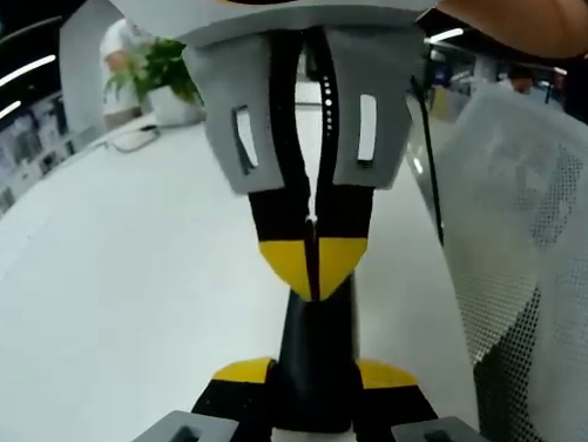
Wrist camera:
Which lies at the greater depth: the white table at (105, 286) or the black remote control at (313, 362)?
The white table

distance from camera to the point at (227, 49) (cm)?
7.0 centimetres

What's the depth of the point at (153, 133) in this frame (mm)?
625 millimetres

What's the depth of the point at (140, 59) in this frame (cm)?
50.3 centimetres

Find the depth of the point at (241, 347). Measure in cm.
13.5 centimetres

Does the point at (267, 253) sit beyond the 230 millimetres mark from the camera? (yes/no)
No

